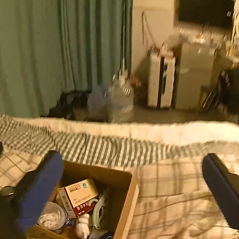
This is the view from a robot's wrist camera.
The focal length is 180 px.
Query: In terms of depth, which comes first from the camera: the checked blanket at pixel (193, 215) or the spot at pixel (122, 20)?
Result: The checked blanket at pixel (193, 215).
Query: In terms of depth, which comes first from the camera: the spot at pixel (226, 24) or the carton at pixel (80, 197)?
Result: The carton at pixel (80, 197).
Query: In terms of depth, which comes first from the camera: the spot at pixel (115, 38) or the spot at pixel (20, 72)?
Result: The spot at pixel (20, 72).
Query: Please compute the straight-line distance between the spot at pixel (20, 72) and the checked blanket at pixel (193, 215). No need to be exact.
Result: 5 feet.
